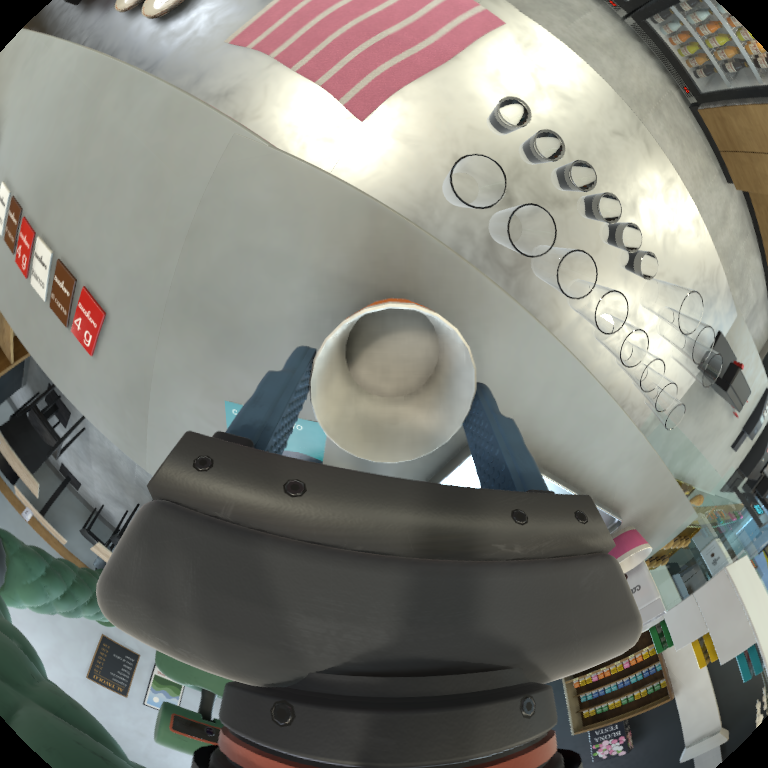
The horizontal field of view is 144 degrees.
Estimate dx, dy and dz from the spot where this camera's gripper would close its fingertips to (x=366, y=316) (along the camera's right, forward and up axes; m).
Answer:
(-0.014, 0.016, 0.037)

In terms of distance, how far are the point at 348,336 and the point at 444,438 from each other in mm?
79

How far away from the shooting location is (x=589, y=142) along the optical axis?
28.8 centimetres

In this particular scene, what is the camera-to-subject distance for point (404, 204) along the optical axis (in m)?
0.367

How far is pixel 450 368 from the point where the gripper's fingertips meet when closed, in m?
0.034

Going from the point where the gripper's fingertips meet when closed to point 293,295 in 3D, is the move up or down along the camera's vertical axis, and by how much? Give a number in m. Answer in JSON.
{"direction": "up", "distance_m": 0.054}

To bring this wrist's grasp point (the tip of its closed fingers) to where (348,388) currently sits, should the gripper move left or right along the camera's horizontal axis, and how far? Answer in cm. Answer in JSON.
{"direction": "left", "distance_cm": 2.5}

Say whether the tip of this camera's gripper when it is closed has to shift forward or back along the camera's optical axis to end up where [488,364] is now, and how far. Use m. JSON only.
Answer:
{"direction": "forward", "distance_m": 0.046}

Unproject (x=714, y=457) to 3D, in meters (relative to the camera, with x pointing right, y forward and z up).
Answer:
(1.239, 0.635, -0.275)

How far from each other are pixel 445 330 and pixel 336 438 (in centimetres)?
7.7

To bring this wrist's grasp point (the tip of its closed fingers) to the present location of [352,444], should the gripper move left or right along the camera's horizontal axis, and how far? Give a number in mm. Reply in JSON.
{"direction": "left", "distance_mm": 21}

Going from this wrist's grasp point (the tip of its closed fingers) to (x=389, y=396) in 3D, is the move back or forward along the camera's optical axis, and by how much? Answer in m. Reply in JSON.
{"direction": "forward", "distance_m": 0.042}

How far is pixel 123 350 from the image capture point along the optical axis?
19.8 cm

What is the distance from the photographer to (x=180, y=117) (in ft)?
0.369

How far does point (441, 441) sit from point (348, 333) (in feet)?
0.259

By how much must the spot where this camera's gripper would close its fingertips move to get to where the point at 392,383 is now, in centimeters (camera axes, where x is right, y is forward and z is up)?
(0.1, 3.7, -0.1)

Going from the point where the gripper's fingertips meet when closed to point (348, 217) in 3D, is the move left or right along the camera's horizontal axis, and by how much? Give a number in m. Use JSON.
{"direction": "left", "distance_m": 0.024}

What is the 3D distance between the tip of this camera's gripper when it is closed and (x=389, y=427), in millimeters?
36

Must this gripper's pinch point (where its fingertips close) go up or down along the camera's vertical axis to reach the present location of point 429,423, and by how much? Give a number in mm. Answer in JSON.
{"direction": "down", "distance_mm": 23}

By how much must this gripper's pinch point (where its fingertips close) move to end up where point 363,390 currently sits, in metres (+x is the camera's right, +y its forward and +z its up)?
(-0.017, 0.039, -0.005)
